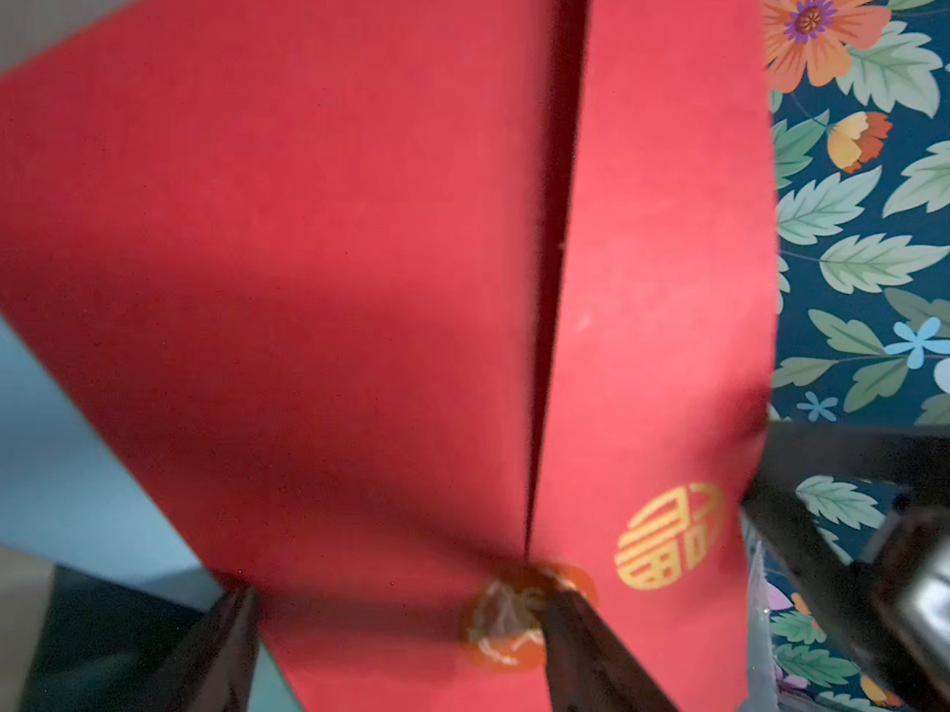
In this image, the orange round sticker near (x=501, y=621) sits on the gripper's right.
